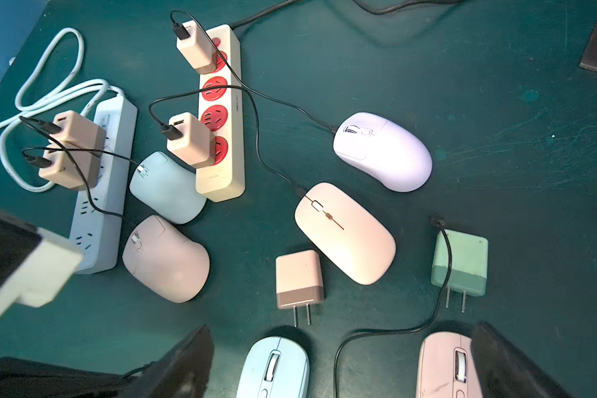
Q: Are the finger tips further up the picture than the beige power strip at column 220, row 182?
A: no
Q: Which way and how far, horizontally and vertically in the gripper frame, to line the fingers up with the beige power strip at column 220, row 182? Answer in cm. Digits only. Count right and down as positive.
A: (-13.5, 3.8)
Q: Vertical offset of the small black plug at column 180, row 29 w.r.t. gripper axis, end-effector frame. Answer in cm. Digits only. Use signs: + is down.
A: -11.0
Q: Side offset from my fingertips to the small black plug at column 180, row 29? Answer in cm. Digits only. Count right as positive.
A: -19.3
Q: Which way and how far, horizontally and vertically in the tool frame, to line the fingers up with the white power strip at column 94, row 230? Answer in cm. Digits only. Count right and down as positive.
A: (-29.2, 9.3)
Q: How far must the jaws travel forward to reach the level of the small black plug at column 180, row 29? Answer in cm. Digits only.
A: 31.4
